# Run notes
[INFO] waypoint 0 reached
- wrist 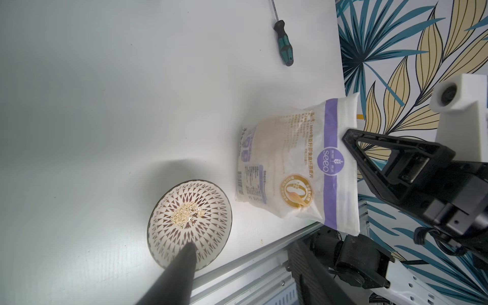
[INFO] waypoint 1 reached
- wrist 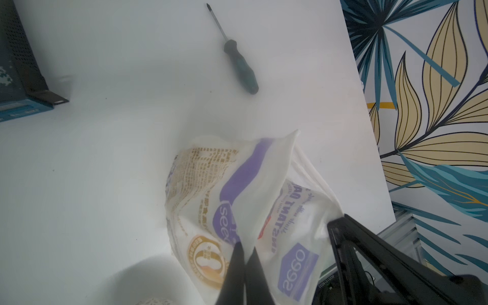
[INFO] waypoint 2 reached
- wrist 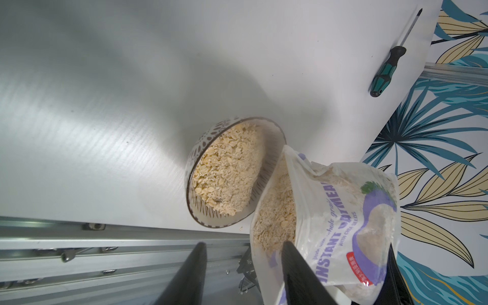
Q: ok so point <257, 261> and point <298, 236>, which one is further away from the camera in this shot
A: point <257, 261>
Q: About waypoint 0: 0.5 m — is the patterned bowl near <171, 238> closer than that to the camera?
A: yes
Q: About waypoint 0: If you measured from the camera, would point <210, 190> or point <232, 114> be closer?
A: point <210, 190>
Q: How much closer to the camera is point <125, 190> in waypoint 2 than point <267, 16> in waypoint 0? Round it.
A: 0.26 m
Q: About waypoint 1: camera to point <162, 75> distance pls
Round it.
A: 0.30 m
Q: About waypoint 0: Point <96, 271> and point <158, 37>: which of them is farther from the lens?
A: point <158, 37>
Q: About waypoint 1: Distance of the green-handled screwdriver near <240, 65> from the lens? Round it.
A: 0.32 m
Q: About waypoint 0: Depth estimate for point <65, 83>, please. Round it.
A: 0.22 m
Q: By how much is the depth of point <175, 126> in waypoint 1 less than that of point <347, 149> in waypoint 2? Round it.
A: 0.18 m
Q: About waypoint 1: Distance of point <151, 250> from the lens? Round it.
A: 0.28 m
